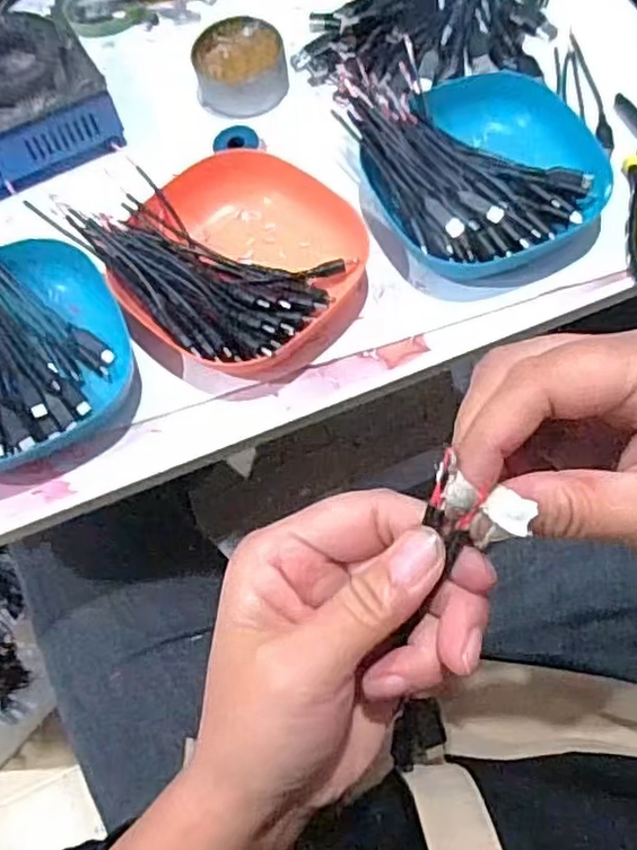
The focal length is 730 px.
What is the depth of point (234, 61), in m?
0.491
